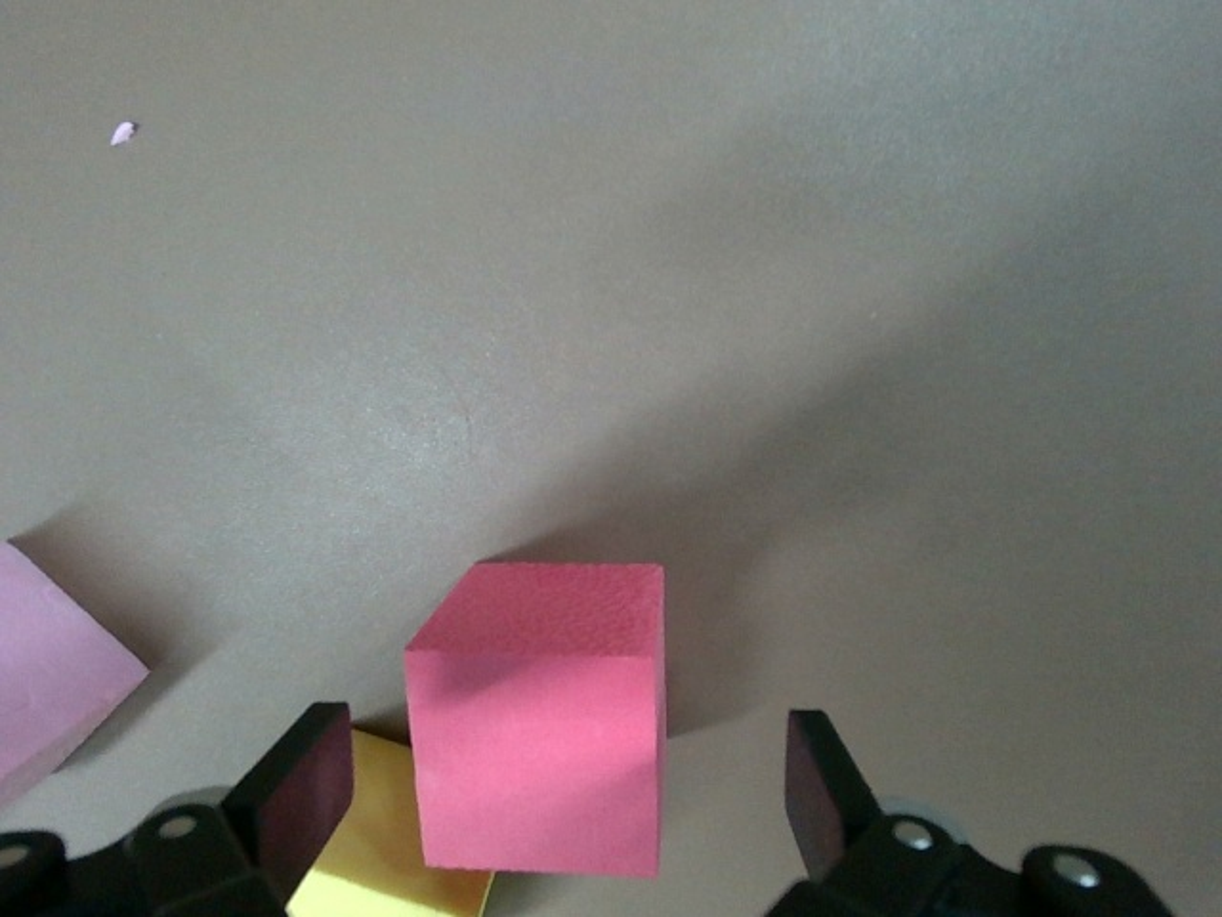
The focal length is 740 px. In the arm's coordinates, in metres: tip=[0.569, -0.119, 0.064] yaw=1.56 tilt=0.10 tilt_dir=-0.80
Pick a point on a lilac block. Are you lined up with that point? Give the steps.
Lilac block: at (65, 673)
Where the gripper would land: (575, 725)
Gap right in the image ≈ -0.161 m
Gap up in the image ≈ -0.007 m (measured in the arm's xy plane; from this camera angle, the point appears above the landing spot)
Image right, in the arm's axes = (cos(yaw), sin(yaw)) = (cos(1.56), sin(1.56)) = (0.011, 1.000)
Image up, in the arm's axes = (-sin(yaw), cos(yaw)) = (-1.000, 0.011)
Move = gap right × image right + gap up × image up = -0.161 × (0.011, 1.000) + (-0.007) × (-1.000, 0.011) = (0.005, -0.161) m
Goal = tip + move = (0.569, -0.119) + (0.005, -0.161) = (0.574, -0.280) m
Distance to move = √(0.005² + (-0.161)²) = 0.161 m
Lined up (within 0.02 m)? 0.161 ≥ 0.02, so no
